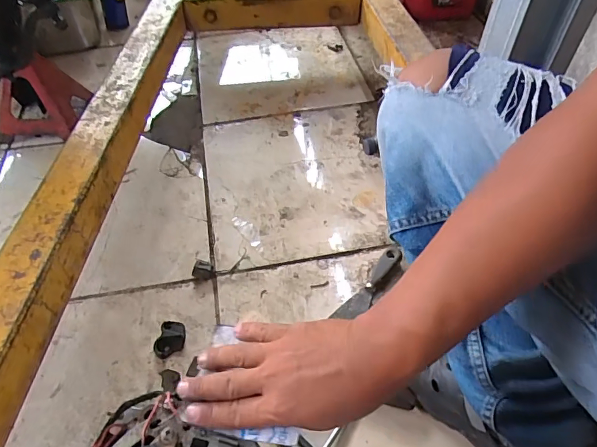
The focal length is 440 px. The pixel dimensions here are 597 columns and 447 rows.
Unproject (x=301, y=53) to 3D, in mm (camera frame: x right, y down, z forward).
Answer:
(7, -453, 1162)

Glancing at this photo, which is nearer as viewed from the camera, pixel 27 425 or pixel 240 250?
pixel 27 425

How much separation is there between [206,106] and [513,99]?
0.762 metres

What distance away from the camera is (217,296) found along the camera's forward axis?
699 mm

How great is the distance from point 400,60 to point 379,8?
0.630ft

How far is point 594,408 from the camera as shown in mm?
329

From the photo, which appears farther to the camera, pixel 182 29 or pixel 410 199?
pixel 182 29

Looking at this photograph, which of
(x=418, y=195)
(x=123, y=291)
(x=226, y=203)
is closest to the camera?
(x=418, y=195)

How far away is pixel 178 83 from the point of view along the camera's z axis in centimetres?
107.2

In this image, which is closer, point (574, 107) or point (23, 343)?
point (574, 107)

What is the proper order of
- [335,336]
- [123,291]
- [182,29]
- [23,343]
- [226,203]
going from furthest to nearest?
[182,29]
[226,203]
[123,291]
[23,343]
[335,336]

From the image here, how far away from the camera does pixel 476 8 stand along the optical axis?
1224mm

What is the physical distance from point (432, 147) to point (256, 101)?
708 mm

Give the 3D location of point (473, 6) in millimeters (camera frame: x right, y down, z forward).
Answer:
(490, -607, 1223)

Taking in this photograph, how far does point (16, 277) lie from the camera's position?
514 mm

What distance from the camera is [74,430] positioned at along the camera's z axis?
0.563 metres

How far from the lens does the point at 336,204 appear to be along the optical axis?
82.3 cm

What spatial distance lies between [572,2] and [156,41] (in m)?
0.715

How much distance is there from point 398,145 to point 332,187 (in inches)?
18.12

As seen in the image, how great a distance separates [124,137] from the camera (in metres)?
0.716

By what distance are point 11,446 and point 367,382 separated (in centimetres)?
50.5

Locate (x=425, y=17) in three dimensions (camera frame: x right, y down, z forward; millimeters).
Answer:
(365, -590, 1252)

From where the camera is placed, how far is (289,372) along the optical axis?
1.042 ft
